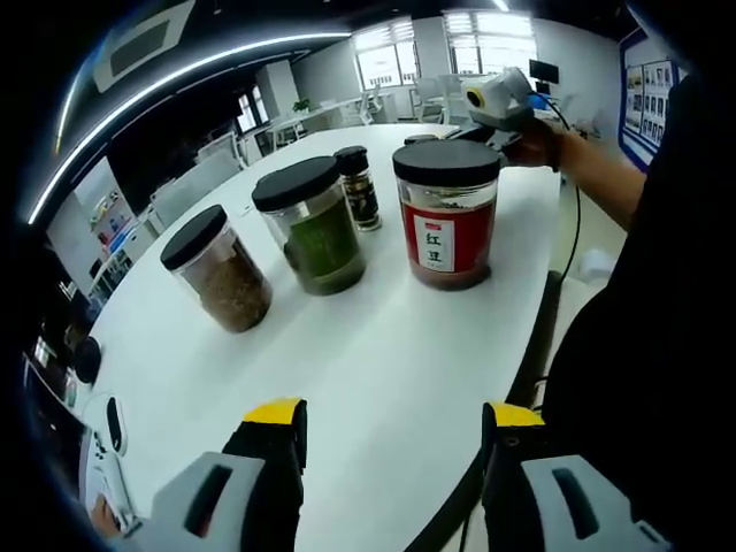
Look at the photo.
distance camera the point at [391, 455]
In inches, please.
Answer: Maybe 5.6 inches.
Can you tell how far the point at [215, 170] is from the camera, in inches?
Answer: The camera is 31.8 inches from the point at [215, 170].
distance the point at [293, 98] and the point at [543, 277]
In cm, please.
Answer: It's about 694.6 centimetres.
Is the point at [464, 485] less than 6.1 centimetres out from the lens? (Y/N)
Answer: N.
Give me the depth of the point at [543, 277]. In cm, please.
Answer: That's 21.3 centimetres.
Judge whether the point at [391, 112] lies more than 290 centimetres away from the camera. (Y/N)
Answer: Y.
